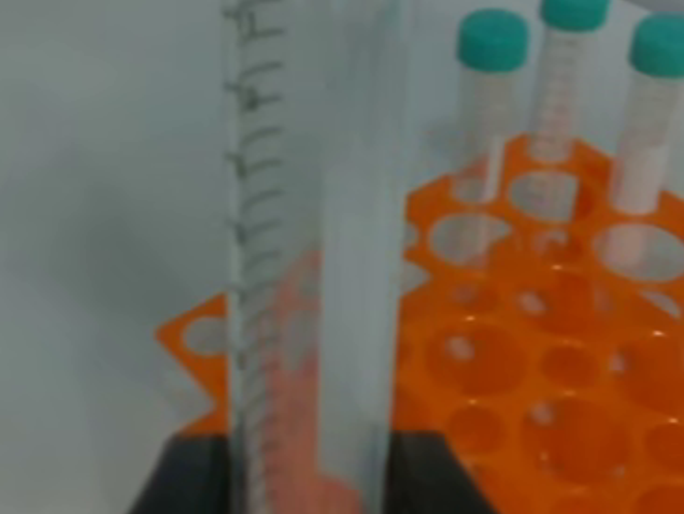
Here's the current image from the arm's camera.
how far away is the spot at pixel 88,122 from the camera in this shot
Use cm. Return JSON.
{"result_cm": 48.8}
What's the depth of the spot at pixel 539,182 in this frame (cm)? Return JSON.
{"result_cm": 37.7}
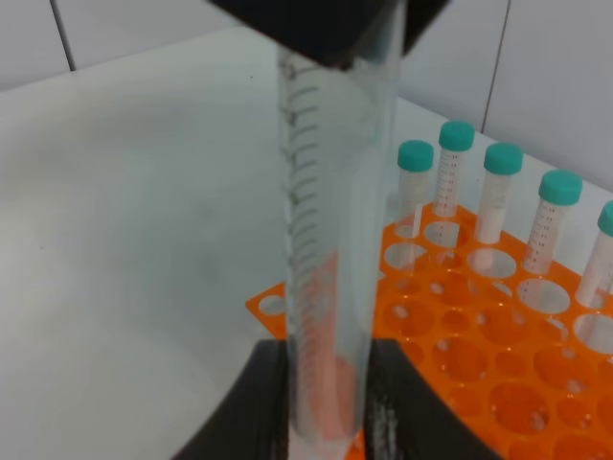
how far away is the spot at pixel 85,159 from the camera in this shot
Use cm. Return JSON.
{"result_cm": 54.6}
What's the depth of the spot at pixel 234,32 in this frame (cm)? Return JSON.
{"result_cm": 79.1}
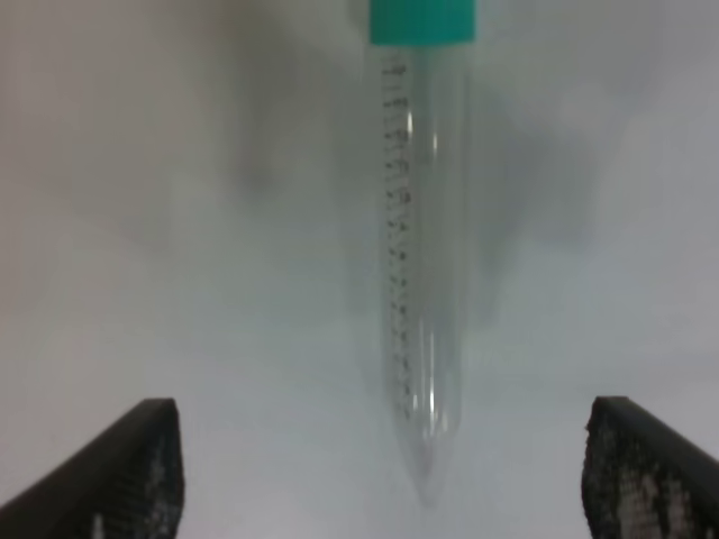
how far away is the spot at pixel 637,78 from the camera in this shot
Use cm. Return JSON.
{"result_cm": 15.2}
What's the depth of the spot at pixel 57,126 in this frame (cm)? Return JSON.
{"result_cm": 15.7}
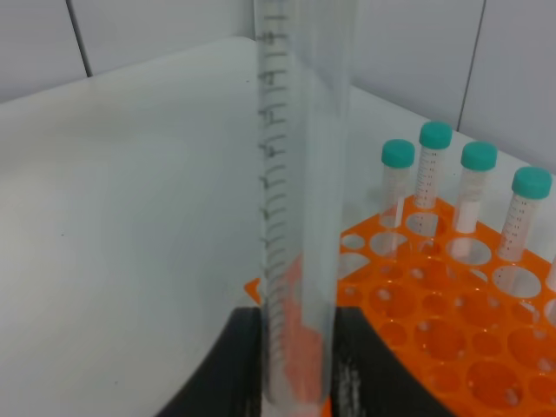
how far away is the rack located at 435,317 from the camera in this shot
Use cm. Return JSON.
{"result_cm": 30.1}
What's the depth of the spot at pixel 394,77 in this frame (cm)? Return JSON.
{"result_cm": 69.5}
